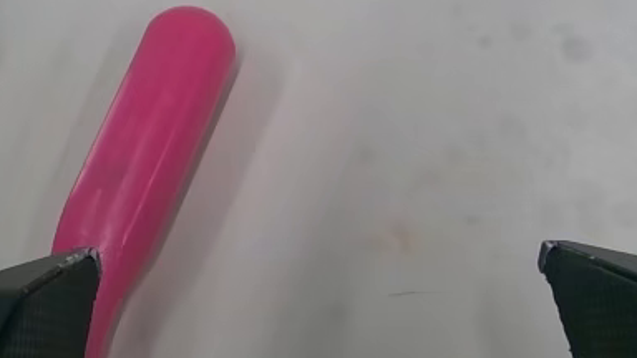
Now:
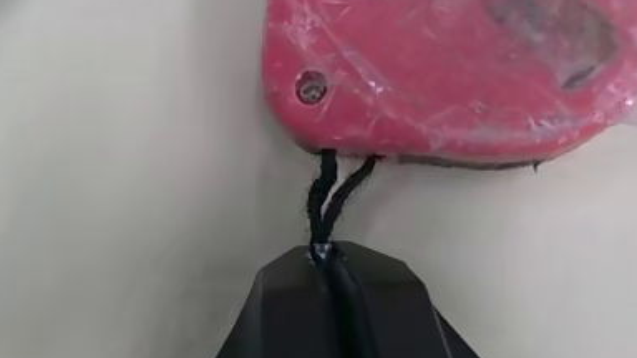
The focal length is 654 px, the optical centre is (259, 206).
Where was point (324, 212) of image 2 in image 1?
out of view
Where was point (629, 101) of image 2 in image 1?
moved
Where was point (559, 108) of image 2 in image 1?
moved
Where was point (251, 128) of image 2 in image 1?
out of view
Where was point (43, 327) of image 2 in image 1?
out of view
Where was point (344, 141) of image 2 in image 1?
out of view
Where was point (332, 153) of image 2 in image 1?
out of view
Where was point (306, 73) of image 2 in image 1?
out of view
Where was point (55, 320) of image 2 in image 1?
out of view
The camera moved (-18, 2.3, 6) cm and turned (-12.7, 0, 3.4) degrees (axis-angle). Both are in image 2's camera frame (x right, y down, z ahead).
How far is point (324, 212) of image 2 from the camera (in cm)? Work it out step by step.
Same point in image 1: out of view, so can't triangulate
Estimated depth ≈ 10.1 cm
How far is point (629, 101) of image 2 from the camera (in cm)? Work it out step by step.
Same point in image 1: it moved, so can't triangulate
Estimated depth ≈ 8.8 cm
